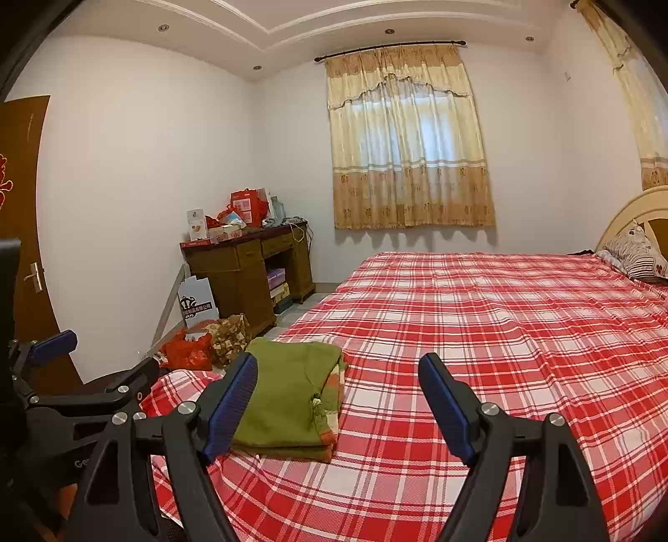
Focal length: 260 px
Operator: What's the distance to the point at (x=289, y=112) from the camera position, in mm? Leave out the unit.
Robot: 2253
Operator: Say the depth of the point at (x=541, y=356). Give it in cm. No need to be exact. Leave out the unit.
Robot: 39
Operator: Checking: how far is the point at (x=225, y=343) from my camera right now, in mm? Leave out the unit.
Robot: 1512
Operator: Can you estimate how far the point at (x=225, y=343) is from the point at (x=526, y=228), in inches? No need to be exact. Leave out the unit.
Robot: 104
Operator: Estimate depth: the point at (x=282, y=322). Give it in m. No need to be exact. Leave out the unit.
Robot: 2.08
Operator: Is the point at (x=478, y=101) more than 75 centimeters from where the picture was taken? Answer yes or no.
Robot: Yes.
